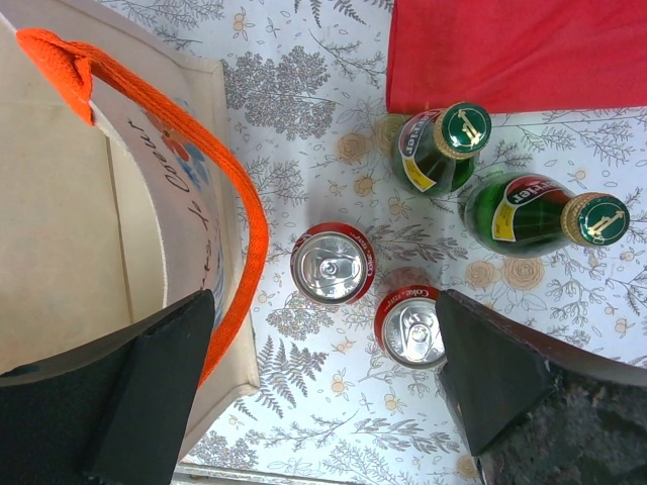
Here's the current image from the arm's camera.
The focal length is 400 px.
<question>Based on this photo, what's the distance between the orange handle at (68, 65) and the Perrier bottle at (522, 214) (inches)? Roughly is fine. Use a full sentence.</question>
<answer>As the crow flies, the orange handle at (68, 65) to the Perrier bottle at (522, 214) is 10 in.</answer>
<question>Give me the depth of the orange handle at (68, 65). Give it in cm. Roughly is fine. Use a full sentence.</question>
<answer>The camera sees the orange handle at (68, 65) at a depth of 15 cm.</answer>
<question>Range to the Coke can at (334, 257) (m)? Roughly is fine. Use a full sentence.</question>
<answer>Relative to the camera, the Coke can at (334, 257) sits at a depth of 0.29 m.</answer>
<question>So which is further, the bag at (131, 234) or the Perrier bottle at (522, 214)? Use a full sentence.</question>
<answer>Of the bag at (131, 234) and the Perrier bottle at (522, 214), the camera is farther from the bag.</answer>
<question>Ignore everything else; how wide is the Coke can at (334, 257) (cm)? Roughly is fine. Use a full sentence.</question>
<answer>In reality, the Coke can at (334, 257) is 6 cm wide.</answer>
